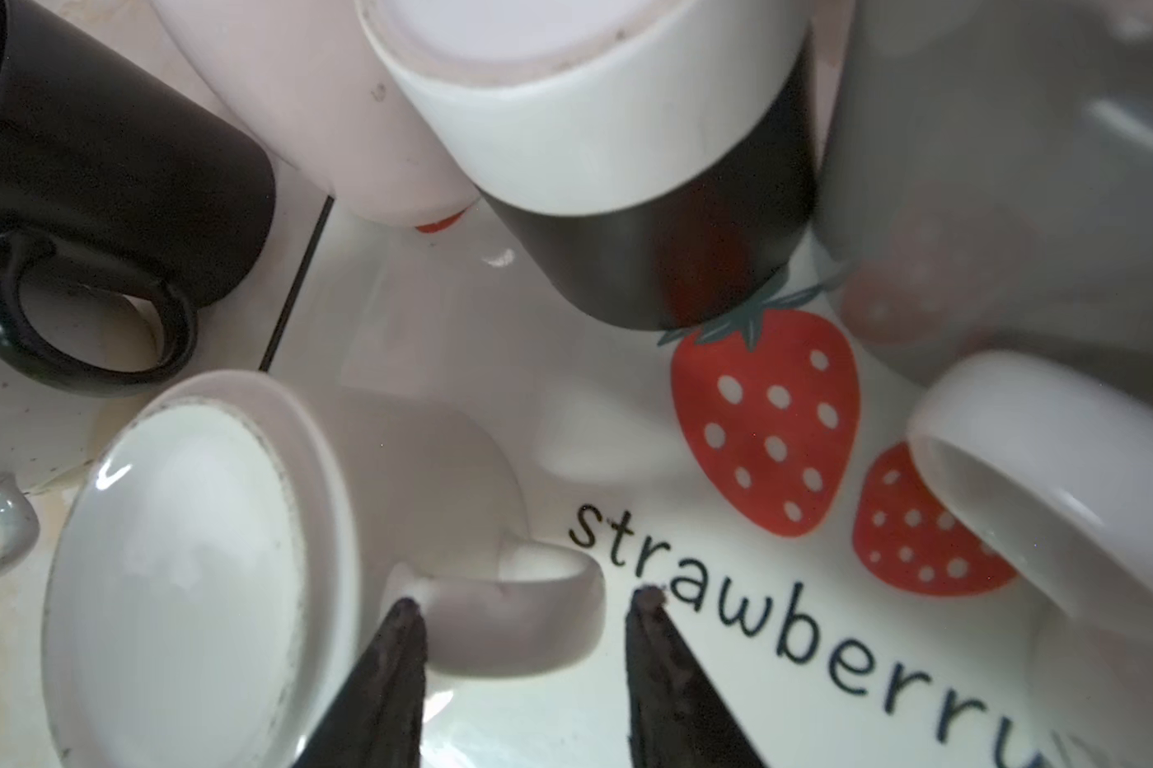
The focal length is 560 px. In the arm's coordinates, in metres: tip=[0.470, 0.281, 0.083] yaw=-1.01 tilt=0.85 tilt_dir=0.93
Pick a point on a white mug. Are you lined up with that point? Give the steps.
White mug: pixel (268, 509)
Where the gripper would land if lowered straight down: (517, 625)
Offset right in the image ≈ -0.042 m
Offset up in the image ≈ 0.017 m
Image right, in the arm's axes = (cos(yaw), sin(yaw)) = (cos(-1.01), sin(-1.01)) = (0.532, -0.847)
Image up, in the arm's axes = (-sin(yaw), cos(yaw)) = (0.847, 0.532)
Move = offset right × image right + offset up × image up = -0.042 × (0.532, -0.847) + 0.017 × (0.847, 0.532) = (-0.008, 0.045) m
Target = tip + move = (0.470, 0.281) + (-0.008, 0.045) = (0.462, 0.326) m
Length of the move = √((-0.008)² + 0.045²) = 0.046 m
Lined up (within 0.02 m)? 0.046 ≥ 0.02, so no
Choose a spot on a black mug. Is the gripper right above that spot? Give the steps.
Black mug: pixel (37, 152)
Where the gripper would land if lowered straight down: (517, 625)
Offset right in the image ≈ -0.146 m
Offset up in the image ≈ 0.110 m
Image right, in the arm's axes = (cos(yaw), sin(yaw)) = (cos(-1.01), sin(-1.01)) = (0.532, -0.847)
Image up, in the arm's axes = (-sin(yaw), cos(yaw)) = (0.847, 0.532)
Move = offset right × image right + offset up × image up = -0.146 × (0.532, -0.847) + 0.110 × (0.847, 0.532) = (0.015, 0.182) m
Target = tip + move = (0.470, 0.281) + (0.015, 0.182) = (0.485, 0.463) m
Length of the move = √(0.015² + 0.182²) = 0.183 m
Lined up (within 0.02 m)? 0.183 ≥ 0.02, so no
